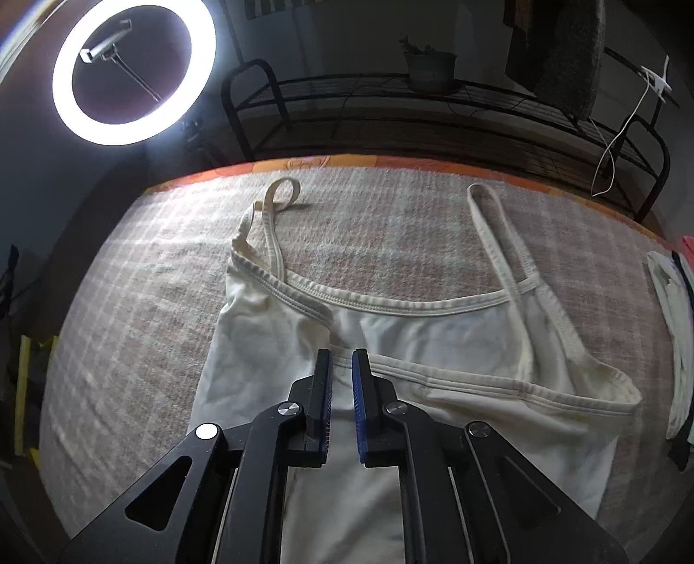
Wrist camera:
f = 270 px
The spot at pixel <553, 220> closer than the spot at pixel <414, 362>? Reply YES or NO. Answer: NO
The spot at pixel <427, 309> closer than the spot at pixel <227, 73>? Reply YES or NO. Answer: YES
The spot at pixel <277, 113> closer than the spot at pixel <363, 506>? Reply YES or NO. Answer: NO
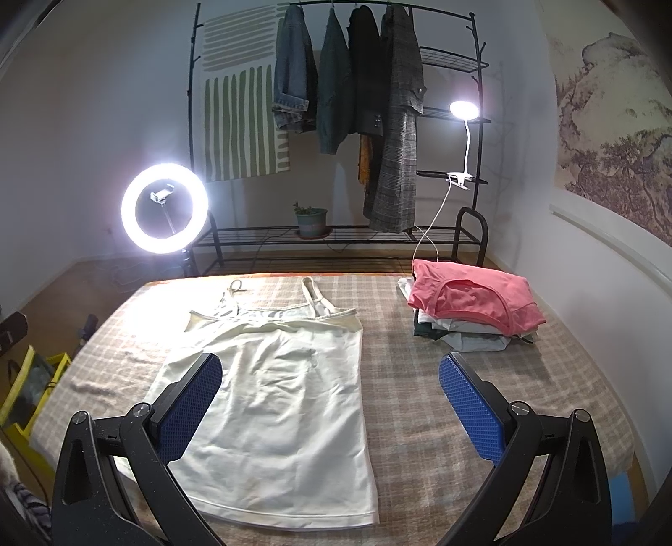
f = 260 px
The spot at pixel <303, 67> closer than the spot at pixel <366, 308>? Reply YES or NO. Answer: NO
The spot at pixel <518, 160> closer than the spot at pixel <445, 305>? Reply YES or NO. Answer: NO
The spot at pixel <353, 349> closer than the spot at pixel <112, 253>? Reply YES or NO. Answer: YES
